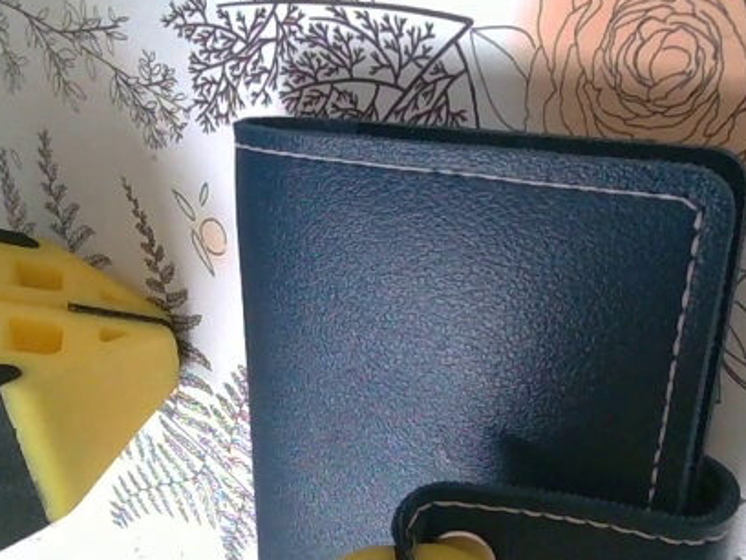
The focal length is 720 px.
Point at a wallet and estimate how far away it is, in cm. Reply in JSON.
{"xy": [485, 312], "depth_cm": 9.3}
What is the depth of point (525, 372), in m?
0.09
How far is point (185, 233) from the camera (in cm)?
14.7
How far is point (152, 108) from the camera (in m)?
0.14
